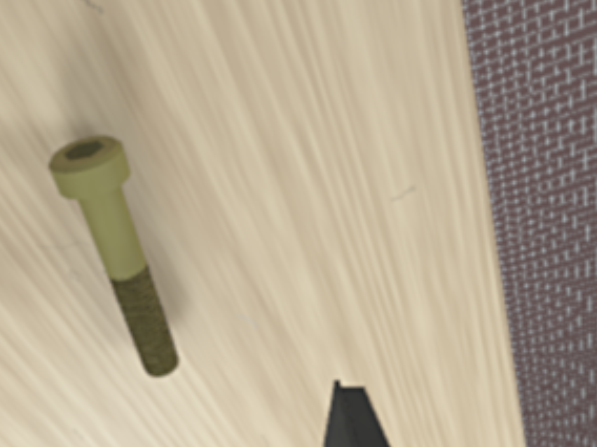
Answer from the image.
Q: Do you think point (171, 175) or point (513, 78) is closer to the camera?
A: I'd say point (171, 175).
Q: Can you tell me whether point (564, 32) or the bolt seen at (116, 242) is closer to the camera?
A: The bolt seen at (116, 242).
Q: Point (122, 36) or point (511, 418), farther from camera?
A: Point (511, 418) is deeper.
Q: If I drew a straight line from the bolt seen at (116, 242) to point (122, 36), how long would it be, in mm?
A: Looks like 41 mm.
